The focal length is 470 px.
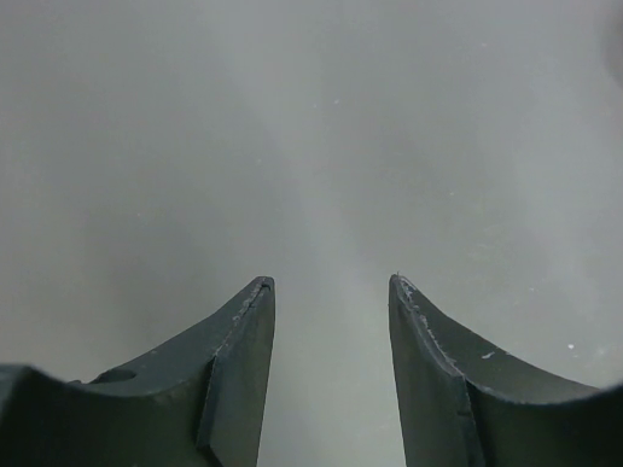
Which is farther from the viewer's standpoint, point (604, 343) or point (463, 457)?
point (604, 343)

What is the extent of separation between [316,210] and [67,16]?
21.1 cm

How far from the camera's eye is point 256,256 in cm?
30.5

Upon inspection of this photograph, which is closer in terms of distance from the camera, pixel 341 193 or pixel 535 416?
pixel 535 416

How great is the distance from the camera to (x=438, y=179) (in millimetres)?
312

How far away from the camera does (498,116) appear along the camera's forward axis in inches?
12.44

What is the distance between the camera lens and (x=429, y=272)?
30.7 cm

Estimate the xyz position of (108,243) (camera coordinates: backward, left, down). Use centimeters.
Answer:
(-30.3, 12.9, 0.6)

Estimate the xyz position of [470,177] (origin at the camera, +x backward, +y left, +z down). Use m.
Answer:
(-0.312, -0.107, -0.037)

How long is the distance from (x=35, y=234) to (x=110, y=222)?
0.155 feet

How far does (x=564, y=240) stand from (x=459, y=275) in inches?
3.03

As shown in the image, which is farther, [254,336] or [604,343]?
[604,343]

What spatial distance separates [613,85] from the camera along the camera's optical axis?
32.0 cm

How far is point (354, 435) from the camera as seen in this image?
29.8 cm

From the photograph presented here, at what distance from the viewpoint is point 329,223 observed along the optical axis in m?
0.308

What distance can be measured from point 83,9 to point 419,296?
31.2 centimetres

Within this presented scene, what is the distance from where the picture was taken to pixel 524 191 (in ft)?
1.025
